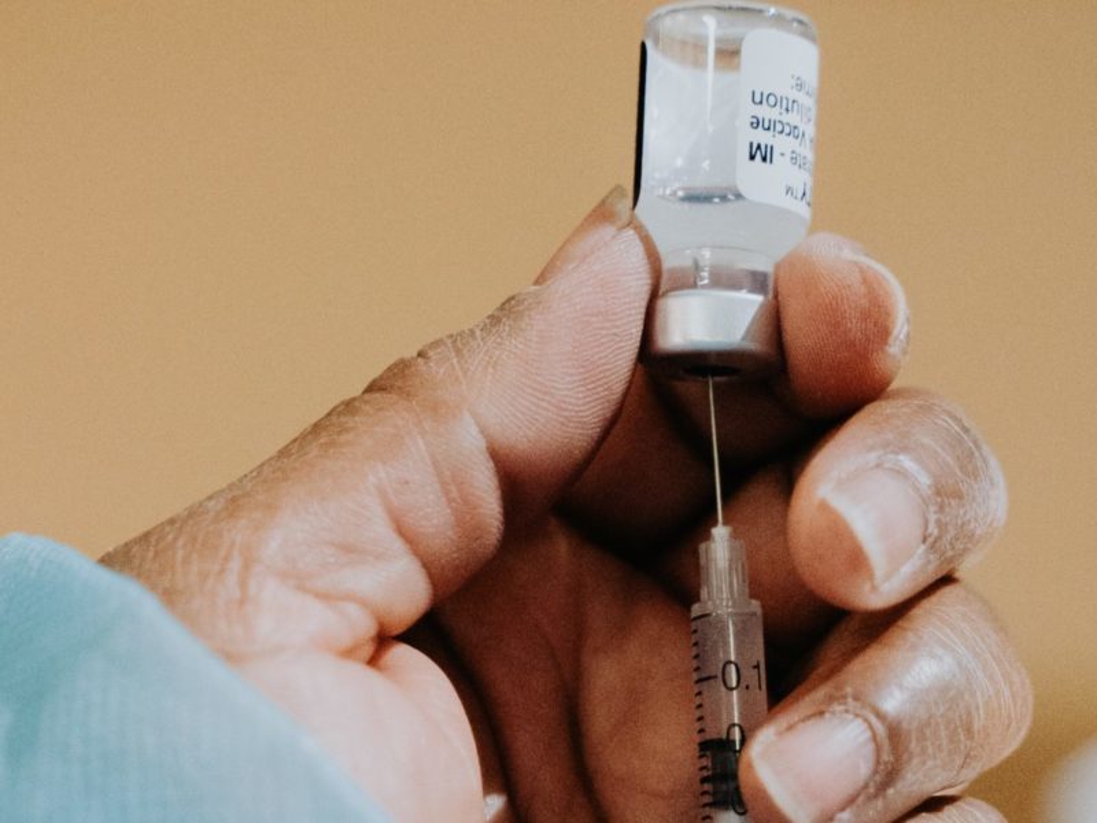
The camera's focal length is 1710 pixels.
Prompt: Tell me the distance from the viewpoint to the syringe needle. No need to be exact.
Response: 171 mm.

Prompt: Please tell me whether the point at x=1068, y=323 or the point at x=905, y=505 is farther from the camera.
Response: The point at x=1068, y=323.

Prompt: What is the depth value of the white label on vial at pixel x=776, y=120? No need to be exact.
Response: 164 mm.

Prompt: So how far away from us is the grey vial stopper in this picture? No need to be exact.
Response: 162 mm.

